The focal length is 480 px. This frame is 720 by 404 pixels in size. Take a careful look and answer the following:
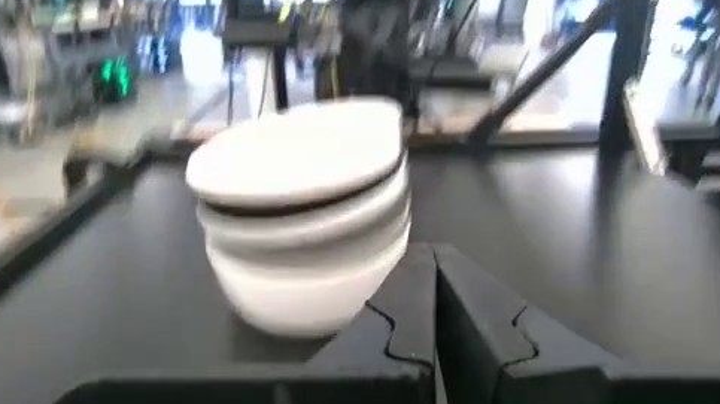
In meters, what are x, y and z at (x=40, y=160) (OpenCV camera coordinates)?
(-2.348, -0.312, 3.664)

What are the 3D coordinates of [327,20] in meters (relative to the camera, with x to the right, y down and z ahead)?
(-0.036, -0.205, 0.537)

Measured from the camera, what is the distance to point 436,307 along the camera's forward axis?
82 millimetres

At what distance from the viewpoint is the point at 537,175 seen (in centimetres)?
64.3

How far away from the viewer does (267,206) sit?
308 millimetres

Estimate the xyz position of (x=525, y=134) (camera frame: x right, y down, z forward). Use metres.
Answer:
(0.270, -0.110, 0.768)

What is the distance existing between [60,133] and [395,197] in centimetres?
477.7

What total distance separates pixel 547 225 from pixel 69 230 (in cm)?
51.6

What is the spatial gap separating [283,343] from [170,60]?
5691 millimetres

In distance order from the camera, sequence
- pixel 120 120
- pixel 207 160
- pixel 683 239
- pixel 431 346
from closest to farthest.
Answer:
1. pixel 431 346
2. pixel 207 160
3. pixel 683 239
4. pixel 120 120

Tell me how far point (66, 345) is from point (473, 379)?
1.260ft

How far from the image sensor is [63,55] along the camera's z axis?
15.253 feet

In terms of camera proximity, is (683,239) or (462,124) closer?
(683,239)

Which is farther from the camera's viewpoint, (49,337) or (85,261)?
(85,261)

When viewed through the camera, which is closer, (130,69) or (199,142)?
(199,142)

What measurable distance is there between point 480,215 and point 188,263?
30.9 centimetres

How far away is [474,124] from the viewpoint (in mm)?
778

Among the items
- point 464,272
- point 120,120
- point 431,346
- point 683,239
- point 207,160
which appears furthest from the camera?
point 120,120

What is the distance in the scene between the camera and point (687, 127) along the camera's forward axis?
777mm

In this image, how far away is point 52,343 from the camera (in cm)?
37.0

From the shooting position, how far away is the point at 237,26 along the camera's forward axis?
126.4 centimetres

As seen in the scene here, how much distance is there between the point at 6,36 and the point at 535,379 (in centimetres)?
539.2

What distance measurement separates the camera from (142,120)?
4.582 meters
